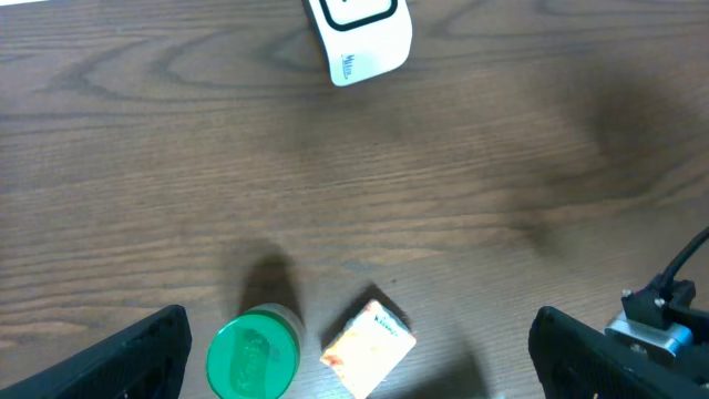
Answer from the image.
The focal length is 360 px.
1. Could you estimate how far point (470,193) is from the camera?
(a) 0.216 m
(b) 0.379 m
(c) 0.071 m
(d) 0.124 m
b
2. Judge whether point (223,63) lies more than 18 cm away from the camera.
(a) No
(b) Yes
b
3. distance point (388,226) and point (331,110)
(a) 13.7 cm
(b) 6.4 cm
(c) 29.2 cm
a
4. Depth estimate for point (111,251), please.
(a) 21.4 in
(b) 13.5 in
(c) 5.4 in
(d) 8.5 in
b
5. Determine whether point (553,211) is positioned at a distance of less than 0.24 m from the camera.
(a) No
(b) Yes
a
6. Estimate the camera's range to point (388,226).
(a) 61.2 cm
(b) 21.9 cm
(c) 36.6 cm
c
